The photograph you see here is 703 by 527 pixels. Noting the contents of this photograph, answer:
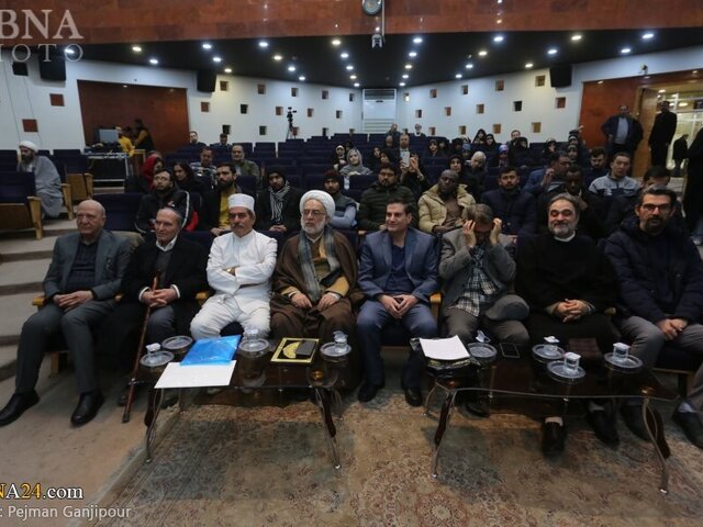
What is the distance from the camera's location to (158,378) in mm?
1753

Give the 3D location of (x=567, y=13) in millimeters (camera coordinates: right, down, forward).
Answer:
(3870, -4485, 7217)

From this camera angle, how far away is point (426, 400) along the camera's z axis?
2.27 meters

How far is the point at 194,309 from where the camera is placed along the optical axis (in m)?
2.59

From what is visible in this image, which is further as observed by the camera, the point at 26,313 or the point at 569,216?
the point at 26,313

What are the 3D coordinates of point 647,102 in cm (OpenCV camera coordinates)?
(730, -397, 998)

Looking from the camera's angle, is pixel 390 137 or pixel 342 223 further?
pixel 390 137

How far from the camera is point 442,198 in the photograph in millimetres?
4004

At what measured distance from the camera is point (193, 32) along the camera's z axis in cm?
790

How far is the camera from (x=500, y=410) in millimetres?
1744

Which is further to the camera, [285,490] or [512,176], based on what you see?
[512,176]

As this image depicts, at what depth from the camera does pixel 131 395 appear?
2.12m

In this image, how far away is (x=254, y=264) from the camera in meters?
2.73

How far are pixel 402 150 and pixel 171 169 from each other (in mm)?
4527

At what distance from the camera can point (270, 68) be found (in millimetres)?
11688

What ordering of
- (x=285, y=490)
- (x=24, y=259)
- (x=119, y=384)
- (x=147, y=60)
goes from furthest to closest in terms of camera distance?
1. (x=147, y=60)
2. (x=24, y=259)
3. (x=119, y=384)
4. (x=285, y=490)

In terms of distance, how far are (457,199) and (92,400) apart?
3419mm

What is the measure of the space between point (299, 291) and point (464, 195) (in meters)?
2.19

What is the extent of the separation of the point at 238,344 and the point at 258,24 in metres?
7.86

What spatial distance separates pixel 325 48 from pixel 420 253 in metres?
8.17

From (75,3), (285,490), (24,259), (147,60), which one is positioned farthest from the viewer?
(147,60)

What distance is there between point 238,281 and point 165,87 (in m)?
11.3

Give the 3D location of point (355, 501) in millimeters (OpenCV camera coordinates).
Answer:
(16, 995, 1656)
